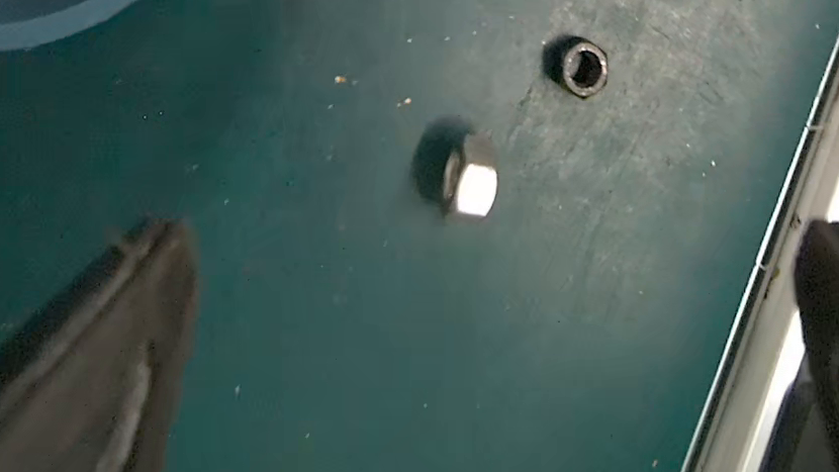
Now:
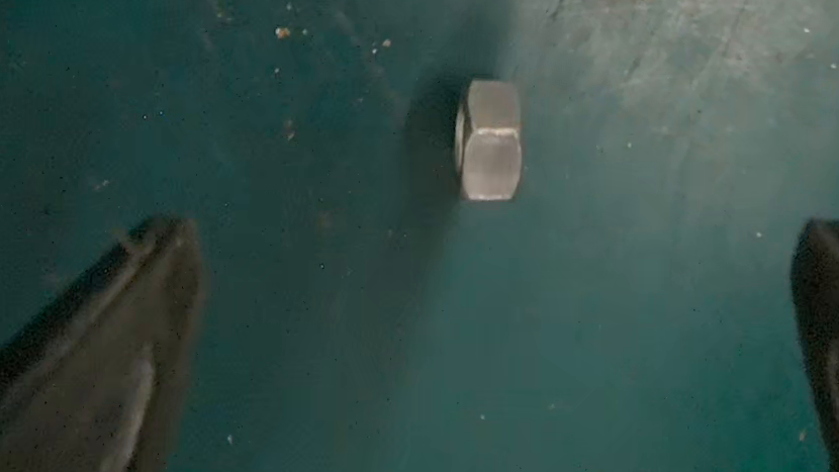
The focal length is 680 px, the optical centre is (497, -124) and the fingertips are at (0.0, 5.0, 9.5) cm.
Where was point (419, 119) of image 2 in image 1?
[421, 161]
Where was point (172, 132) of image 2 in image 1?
[249, 139]
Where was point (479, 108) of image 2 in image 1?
[471, 150]
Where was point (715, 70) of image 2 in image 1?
[624, 162]
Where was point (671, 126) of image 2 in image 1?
[590, 199]
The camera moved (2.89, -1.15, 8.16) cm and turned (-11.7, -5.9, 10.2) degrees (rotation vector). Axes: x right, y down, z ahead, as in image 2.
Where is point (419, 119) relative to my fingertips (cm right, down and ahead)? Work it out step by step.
Match in image 1: (421, 161)
Lens distortion: small
With the camera's turn undone = (421, 161) rotated by (11.7, 5.9, -10.2) degrees = (530, 11)
Parallax in x = 530 - 419 = 111 px
Pixels from centre = 530 - 497 = 33 px
Depth = (focal length * move right - pixels from centre * move ahead) / parallax = (680 * 2.89 - 33 * 8.16) / 111 = (1965.2 - 269.28) / 111 = 1695.92 / 111 = 15.3 cm
Right of the camera: about -1.8 cm
Down from the camera: about 5.1 cm
From the fingertips = (right, down, depth) - fingertips = (-1.8, 5.1, 15.3) - (0.0, 5.0, 9.5) = (-1.8, 0.1, 5.8) cm
Would closing now pinch that exact spot? no
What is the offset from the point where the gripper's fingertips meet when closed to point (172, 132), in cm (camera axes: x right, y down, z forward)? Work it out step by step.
Match in image 1: (249, 139)
Lens distortion: small
With the camera's turn undone = (249, 139) rotated by (11.7, 5.9, -10.2) degrees = (371, 15)
Parallax in x = 371 - 172 = 199 px
Pixels from centre = 371 - 497 = -126 px
Depth = (focal length * move right - pixels from centre * move ahead) / parallax = (680 * 2.89 - (-126) * 8.16) / 199 = (1965.2 - (-1028.16)) / 199 = 2993.36 / 199 = 15.0 cm
Right of the camera: about -7.2 cm
Down from the camera: about 5.3 cm
From the fingertips = (right, down, depth) - fingertips = (-7.2, 5.3, 15.0) - (0.0, 5.0, 9.5) = (-7.2, 0.3, 5.5) cm
Would closing now pinch that exact spot? no
